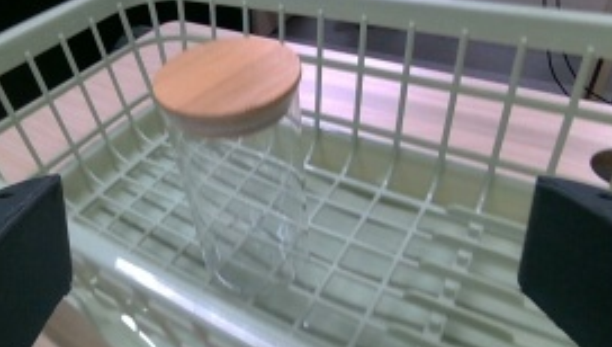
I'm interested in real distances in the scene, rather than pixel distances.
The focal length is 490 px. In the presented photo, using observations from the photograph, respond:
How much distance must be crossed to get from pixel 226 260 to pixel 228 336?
0.135 meters

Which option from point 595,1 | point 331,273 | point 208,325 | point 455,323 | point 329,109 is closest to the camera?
point 208,325

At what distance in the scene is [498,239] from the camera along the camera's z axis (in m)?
0.300

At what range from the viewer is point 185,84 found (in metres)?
0.210

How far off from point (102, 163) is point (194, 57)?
0.180 m

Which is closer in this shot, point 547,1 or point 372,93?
point 372,93

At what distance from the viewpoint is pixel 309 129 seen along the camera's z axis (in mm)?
374

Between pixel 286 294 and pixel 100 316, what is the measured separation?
0.365ft

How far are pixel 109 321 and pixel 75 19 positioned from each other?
0.207m

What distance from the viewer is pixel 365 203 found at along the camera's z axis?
33.5 cm

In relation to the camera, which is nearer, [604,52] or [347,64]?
[604,52]

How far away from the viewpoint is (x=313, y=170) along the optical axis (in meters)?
0.356

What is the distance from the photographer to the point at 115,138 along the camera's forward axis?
1.237ft

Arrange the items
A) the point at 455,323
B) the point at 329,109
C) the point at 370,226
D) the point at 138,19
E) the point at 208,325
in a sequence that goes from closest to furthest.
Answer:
the point at 208,325, the point at 455,323, the point at 370,226, the point at 329,109, the point at 138,19

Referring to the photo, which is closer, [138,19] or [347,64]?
[347,64]

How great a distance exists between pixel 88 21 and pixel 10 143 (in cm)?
20.7

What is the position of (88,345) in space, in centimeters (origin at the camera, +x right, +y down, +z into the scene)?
(-13.7, 10.9, 29.6)

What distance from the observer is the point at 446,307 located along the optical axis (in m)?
0.265

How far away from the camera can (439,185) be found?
0.331m

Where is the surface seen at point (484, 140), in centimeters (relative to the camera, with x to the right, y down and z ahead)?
(14.7, -2.7, 42.6)

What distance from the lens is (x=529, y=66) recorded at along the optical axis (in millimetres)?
1773

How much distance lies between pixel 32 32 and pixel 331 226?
23.4cm

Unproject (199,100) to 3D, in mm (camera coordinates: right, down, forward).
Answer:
(-45, -31, 200)
